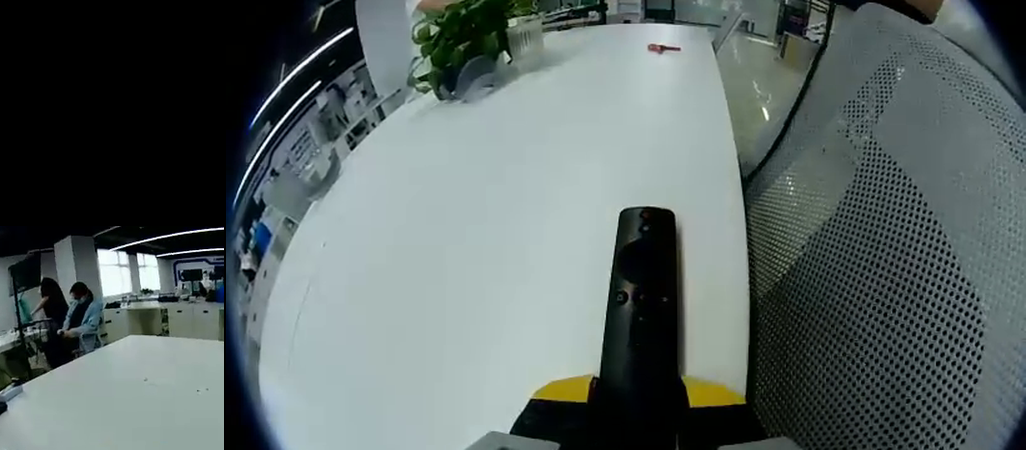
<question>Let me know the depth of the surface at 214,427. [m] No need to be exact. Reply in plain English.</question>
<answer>Measured from the camera, the surface at 214,427 is 0.4 m away.</answer>
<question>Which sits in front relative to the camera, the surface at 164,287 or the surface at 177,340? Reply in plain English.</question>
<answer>From the camera's viewpoint, the closer of the surface at 164,287 and the surface at 177,340 is the surface at 177,340.</answer>
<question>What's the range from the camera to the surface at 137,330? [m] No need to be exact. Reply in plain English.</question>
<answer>Measured from the camera, the surface at 137,330 is 3.4 m away.</answer>
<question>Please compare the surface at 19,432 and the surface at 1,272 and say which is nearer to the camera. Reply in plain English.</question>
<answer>Between the surface at 19,432 and the surface at 1,272, the one that comes first in depth is the surface at 19,432.</answer>
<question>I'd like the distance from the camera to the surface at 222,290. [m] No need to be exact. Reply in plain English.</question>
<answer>The surface at 222,290 sits 2.7 m from the camera.</answer>
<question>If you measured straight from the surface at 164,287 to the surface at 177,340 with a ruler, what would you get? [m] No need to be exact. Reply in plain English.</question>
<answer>The distance from the surface at 164,287 to the surface at 177,340 is 4.8 m.</answer>
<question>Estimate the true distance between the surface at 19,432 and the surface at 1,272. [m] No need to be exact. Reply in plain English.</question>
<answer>Measured in 3D, the distance from the surface at 19,432 to the surface at 1,272 is 4.7 m.</answer>
